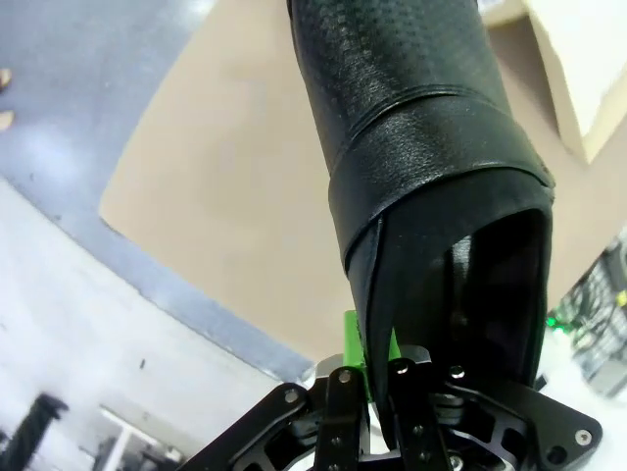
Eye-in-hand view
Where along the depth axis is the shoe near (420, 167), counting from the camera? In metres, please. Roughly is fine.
Roughly 0.09 metres from the viewpoint.
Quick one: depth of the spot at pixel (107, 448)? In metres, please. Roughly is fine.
Looks like 2.08 metres.
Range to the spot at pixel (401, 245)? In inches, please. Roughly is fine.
Its depth is about 4 inches.
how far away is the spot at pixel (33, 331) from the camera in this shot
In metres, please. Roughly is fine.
It's roughly 1.63 metres from the lens.
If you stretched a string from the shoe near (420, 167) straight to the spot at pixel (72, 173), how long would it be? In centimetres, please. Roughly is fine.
Roughly 164 centimetres in a straight line.
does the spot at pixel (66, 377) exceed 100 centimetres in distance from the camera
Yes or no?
Yes
